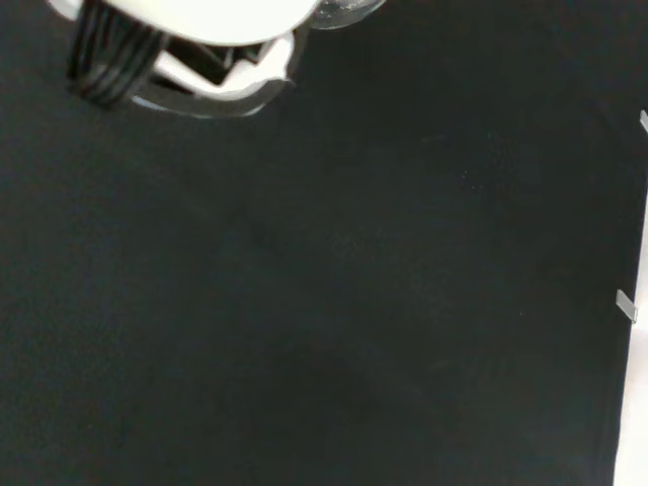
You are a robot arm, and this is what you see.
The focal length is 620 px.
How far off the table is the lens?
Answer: 30.2 cm
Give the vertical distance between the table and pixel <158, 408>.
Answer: 0.0 cm
